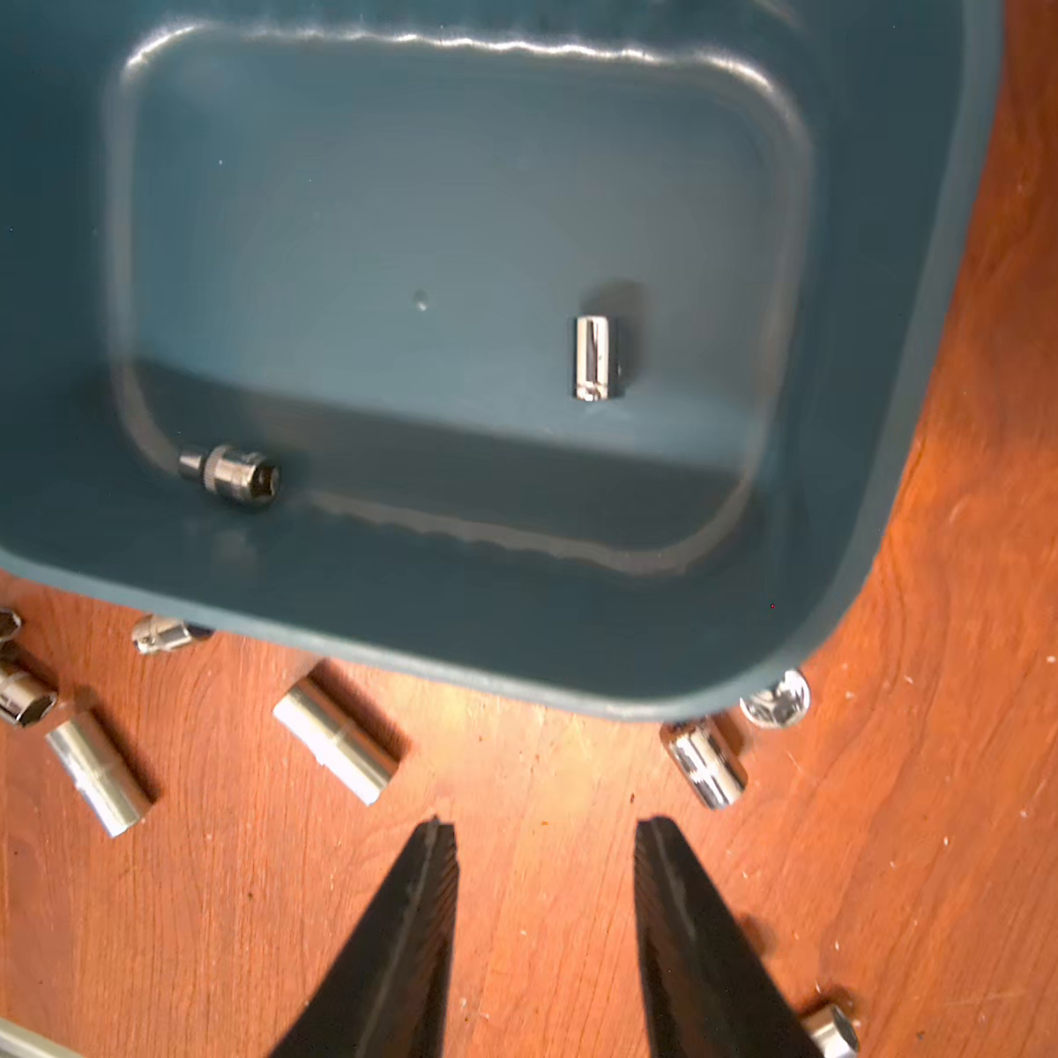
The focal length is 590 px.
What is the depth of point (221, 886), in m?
0.251
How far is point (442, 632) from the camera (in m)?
0.145
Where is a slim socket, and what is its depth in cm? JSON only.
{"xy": [304, 711], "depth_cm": 20.9}
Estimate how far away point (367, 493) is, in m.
0.198
